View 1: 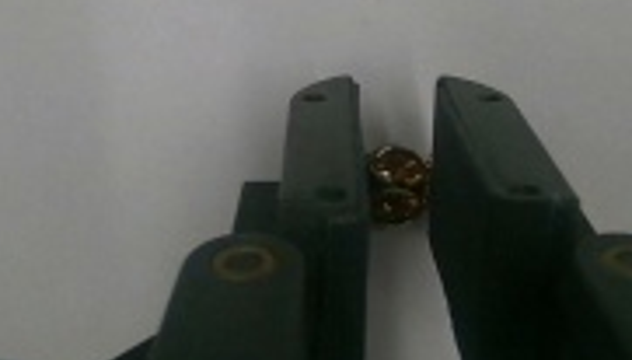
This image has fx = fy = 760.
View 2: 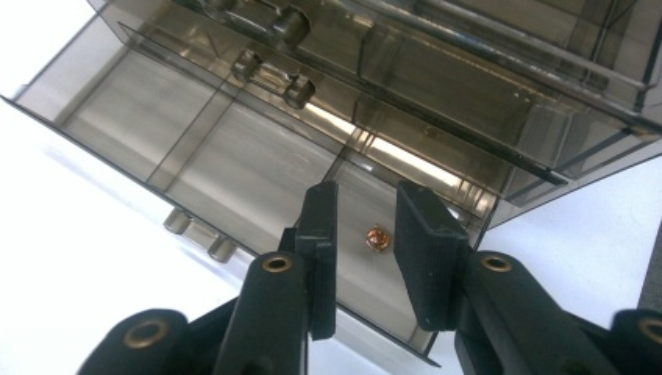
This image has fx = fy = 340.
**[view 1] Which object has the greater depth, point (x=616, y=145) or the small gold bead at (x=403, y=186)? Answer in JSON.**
{"answer": "point (x=616, y=145)"}

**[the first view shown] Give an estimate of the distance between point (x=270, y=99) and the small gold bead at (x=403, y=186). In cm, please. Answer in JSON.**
{"answer_cm": 2.9}

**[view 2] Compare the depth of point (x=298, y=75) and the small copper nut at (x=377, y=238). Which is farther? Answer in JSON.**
{"answer": "small copper nut at (x=377, y=238)"}

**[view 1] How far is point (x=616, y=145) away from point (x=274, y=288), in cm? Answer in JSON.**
{"answer_cm": 7.4}

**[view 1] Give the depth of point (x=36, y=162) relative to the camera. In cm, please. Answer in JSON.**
{"answer_cm": 11.5}

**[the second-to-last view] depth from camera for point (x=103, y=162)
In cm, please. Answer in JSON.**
{"answer_cm": 11.5}

